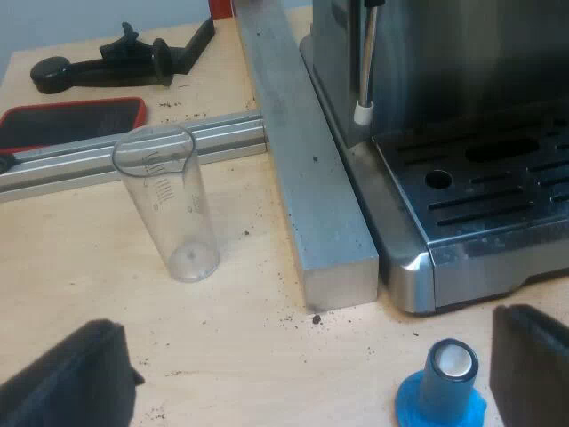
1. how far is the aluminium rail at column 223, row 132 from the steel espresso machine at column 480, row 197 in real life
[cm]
23.7 centimeters
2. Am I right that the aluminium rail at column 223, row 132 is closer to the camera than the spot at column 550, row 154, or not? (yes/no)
No
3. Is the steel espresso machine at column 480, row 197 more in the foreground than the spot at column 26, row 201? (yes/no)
Yes
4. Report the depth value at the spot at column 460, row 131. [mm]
423 millimeters
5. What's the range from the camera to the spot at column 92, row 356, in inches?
4.0 inches
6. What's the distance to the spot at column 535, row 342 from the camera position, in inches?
3.9 inches
